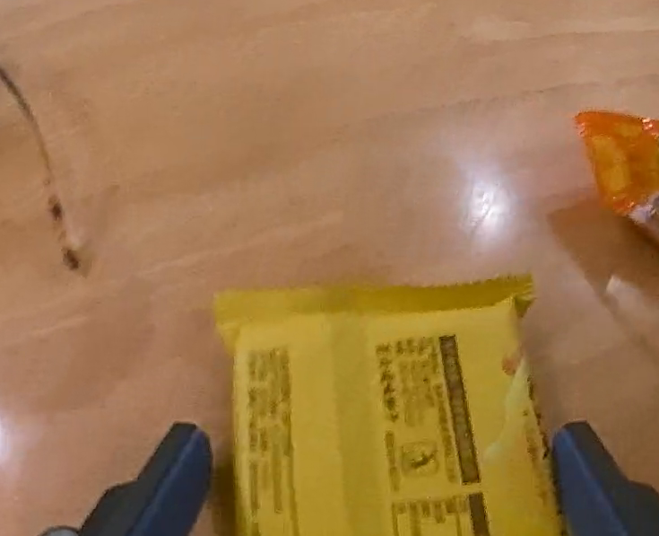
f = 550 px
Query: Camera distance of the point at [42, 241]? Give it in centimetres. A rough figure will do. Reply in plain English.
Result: In camera coordinates, the point at [42, 241] has a depth of 17 centimetres.
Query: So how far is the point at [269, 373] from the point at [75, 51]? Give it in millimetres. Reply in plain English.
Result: The distance separating the point at [269, 373] and the point at [75, 51] is roughly 210 millimetres.
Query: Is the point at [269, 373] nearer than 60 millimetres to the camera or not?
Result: No
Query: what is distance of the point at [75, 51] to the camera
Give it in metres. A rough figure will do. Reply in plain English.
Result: The depth of the point at [75, 51] is 0.24 metres.
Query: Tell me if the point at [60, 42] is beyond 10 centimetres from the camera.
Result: Yes
